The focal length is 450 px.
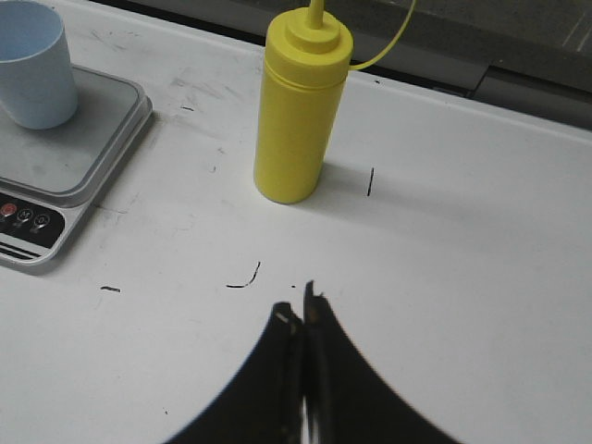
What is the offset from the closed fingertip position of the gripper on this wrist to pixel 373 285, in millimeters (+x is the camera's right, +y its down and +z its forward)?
(68, 34, 288)

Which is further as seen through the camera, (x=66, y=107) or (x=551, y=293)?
(x=551, y=293)

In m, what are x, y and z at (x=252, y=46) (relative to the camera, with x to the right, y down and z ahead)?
(-0.049, -0.202, 0.562)

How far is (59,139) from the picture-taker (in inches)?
15.64

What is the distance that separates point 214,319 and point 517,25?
1.422ft

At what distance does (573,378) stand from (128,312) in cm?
36.7

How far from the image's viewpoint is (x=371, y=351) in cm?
37.2

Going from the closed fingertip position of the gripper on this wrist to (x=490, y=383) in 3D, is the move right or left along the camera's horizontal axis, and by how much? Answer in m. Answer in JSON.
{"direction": "right", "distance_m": 0.156}

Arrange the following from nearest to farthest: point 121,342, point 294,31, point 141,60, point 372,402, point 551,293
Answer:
point 372,402 → point 294,31 → point 121,342 → point 551,293 → point 141,60

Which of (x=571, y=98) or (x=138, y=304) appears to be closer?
(x=138, y=304)

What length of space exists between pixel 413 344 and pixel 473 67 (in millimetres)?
338

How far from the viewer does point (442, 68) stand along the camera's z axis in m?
0.55

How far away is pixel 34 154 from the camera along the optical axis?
386 mm

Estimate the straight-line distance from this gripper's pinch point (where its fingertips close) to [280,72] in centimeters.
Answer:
23.5

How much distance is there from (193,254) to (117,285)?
66 mm

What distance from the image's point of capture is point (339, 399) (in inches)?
2.80

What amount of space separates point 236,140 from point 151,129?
8.7 cm

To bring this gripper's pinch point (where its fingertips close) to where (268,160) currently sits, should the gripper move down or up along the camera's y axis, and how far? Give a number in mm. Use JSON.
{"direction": "up", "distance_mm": 76}

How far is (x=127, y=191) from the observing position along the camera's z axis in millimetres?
422

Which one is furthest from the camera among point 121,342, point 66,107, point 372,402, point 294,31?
point 66,107

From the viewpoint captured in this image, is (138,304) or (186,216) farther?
(186,216)

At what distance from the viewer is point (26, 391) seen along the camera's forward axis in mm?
321

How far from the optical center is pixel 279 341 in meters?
0.09

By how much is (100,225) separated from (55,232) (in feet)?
0.13

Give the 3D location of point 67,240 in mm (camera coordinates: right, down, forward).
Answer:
(-188, 25, 382)

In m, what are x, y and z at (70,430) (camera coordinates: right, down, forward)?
(-0.151, 0.149, 0.312)

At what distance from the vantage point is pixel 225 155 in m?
0.46
